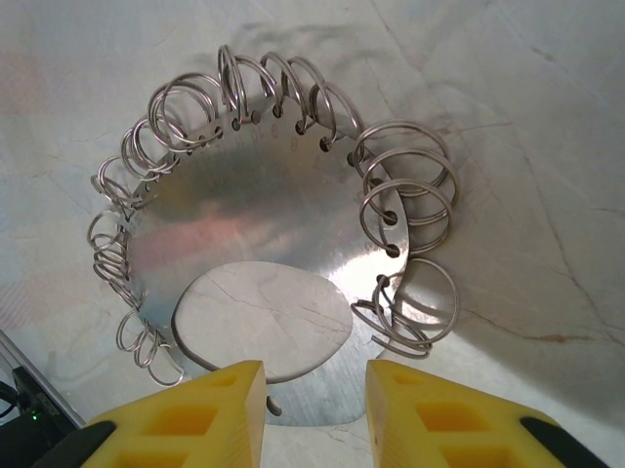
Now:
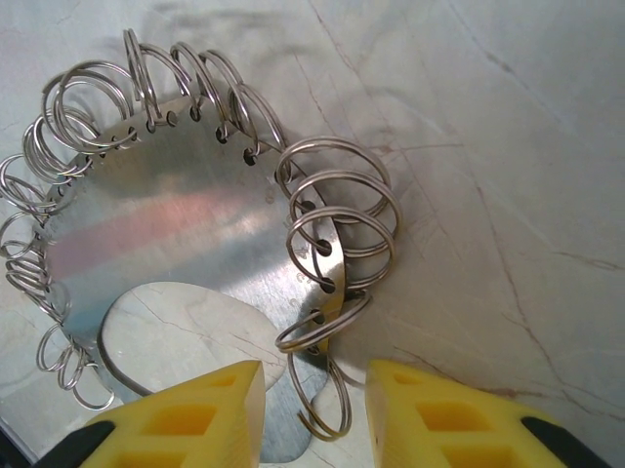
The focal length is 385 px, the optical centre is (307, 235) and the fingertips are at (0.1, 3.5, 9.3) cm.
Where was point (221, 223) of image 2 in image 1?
[296, 205]
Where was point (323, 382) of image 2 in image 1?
[387, 341]
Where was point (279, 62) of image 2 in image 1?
[351, 65]
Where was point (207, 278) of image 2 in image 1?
[279, 255]
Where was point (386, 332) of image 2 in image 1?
[444, 291]
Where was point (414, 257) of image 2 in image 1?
[470, 222]
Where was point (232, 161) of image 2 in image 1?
[309, 149]
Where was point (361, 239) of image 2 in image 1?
[422, 210]
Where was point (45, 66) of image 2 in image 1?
[140, 82]
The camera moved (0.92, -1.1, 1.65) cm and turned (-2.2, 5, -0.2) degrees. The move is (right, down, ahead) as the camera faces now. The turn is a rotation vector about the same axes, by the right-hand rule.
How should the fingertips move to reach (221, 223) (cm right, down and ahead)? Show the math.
Match in image 1: (296, 205)
Lens distortion: small
Corrected for the turn = (296, 205) rotated by (2.2, -5, 0.2) degrees = (262, 190)
Shift in x = 262 - 221 = 41 px
Pixels from centre = 262 - 307 = -45 px
Depth = (focal length * move right - pixels from centre * move ahead) / shift = (385 * 0.92 - (-45) * 1.65) / 41 = (354.2 - (-74.25)) / 41 = 428.45 / 41 = 10.4 cm
Right of the camera = (x - centre x) * depth / focal length = (221 - 307) * 10.4 / 385 = -2.3 cm
Down from the camera = (y - centre y) * depth / focal length = (223 - 235) * 10.4 / 385 = -0.3 cm
From the fingertips = (right, down, depth) - fingertips = (-2.3, -0.3, 10.4) - (0.1, 3.5, 9.3) = (-2.4, -3.8, 1.1) cm
Between the fingers? no
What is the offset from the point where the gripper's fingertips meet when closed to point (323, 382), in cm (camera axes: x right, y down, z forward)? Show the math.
Match in image 1: (387, 341)
Lens distortion: small
Corrected for the turn = (387, 341) rotated by (2.2, -5, 0.2) degrees = (352, 324)
Shift in y = 324 - 382 = -58 px
Pixels from centre = 324 - 235 = 89 px
Depth = (focal length * move down - pixels from centre * move ahead) / shift = (385 * (-1.1) - 89 * 1.65) / (-58) = (-423.5 - 146.85) / (-58) = -570.35 / (-58) = 9.8 cm
Right of the camera = (x - centre x) * depth / focal length = (323 - 307) * 9.8 / 385 = 0.4 cm
Down from the camera = (y - centre y) * depth / focal length = (382 - 235) * 9.8 / 385 = 3.7 cm
From the fingertips = (right, down, depth) - fingertips = (0.4, 3.7, 9.8) - (0.1, 3.5, 9.3) = (0.3, 0.2, 0.5) cm
Between the fingers? yes
